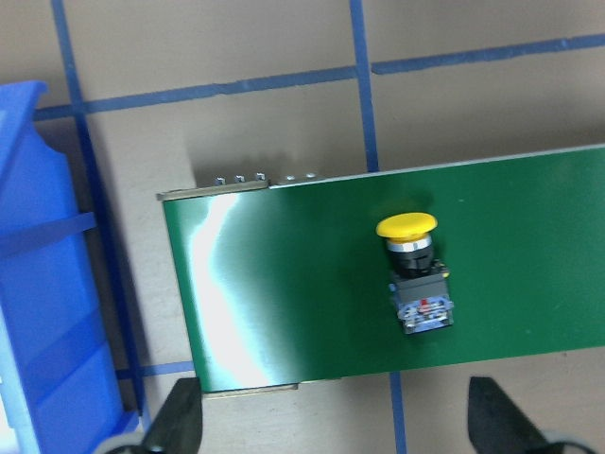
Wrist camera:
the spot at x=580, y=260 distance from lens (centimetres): 32
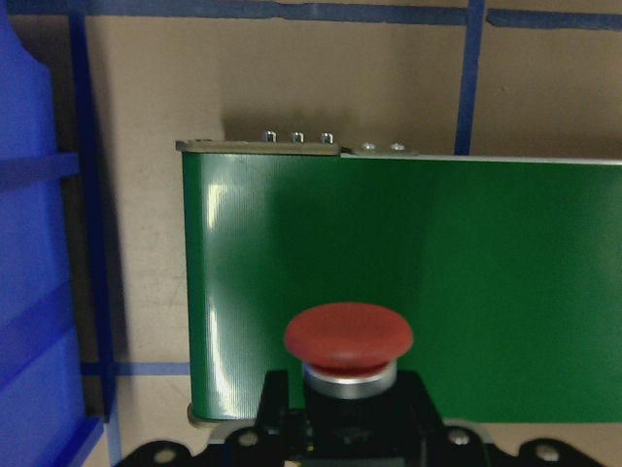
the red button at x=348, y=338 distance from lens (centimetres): 14
